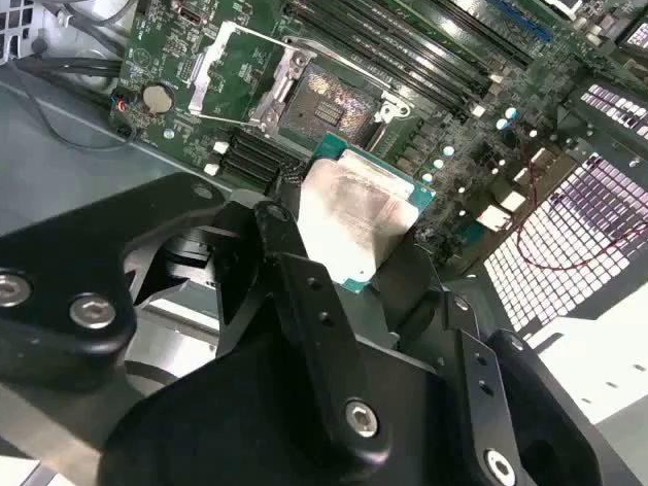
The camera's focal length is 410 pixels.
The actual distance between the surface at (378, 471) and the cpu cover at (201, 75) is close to 9.3 inches.
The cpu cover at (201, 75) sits 9.4 inches from the camera.
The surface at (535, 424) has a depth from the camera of 3.7 inches.
